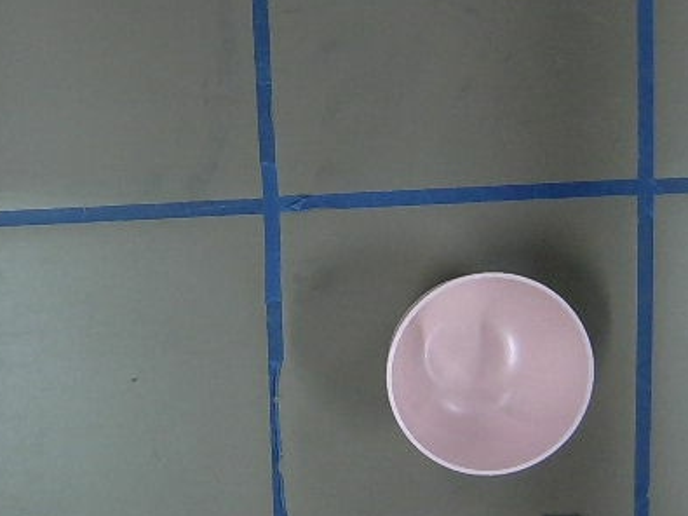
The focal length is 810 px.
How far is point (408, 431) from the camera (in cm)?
48.2
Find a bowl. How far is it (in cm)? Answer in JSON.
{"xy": [490, 359], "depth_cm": 52.5}
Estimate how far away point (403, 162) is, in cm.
51.3
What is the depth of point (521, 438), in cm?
50.3
